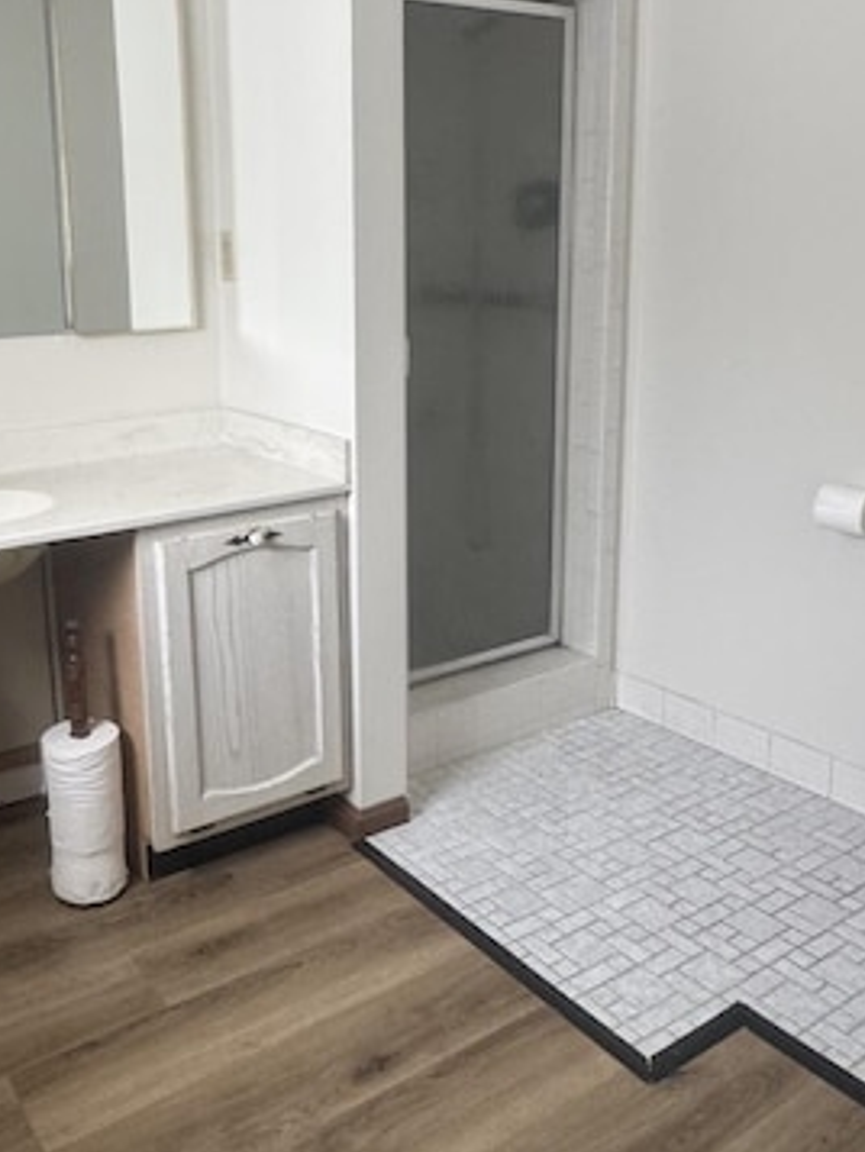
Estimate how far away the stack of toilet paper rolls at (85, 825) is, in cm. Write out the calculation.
Edges: (66, 720), (77, 908)
True size: about 37.2 cm
Size in pixels = sqrt((77 - 66)^2 + (908 - 720)^2) = 188 px
Focal length: about 1070 px
Distance = focal length * true size / size in pixels = 1070 * 37.2 / 188 = 211.7 cm
